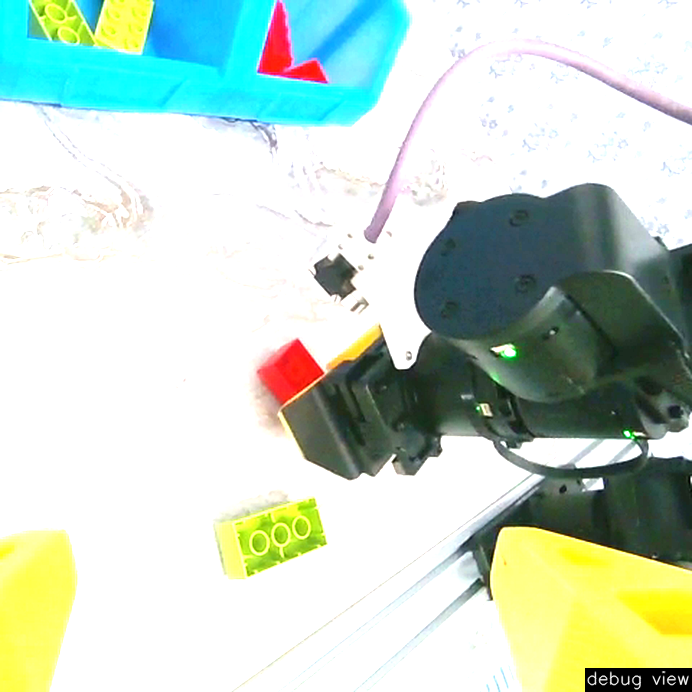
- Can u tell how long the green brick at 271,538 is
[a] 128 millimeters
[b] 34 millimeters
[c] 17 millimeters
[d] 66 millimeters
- [d]
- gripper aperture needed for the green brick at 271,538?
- 30 millimeters
